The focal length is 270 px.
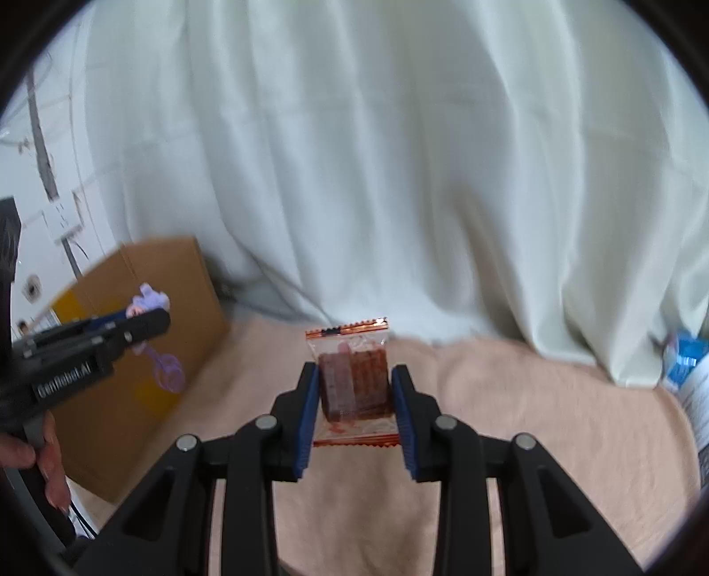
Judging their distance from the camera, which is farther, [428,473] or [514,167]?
[514,167]

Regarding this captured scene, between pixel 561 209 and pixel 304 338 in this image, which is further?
pixel 304 338

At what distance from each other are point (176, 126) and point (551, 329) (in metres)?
0.575

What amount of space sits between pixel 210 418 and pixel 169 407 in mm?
60

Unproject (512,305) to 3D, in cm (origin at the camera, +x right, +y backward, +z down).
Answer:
(18.9, -29.2, 0.3)

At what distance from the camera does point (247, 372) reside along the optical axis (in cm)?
33.0

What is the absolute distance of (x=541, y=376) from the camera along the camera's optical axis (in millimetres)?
275

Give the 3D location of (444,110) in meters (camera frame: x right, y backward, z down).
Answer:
(0.083, -0.201, -0.180)

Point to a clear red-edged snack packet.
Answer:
[355, 381]

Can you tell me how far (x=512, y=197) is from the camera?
0.221 metres

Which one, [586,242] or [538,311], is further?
[538,311]

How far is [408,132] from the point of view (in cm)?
25.6

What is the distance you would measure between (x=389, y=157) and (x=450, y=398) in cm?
28.2

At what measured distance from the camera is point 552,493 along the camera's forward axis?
0.046 meters

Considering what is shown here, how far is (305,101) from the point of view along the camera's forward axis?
24.1cm

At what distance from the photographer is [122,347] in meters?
0.095

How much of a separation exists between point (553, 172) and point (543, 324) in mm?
199

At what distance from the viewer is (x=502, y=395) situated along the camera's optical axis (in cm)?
26.8
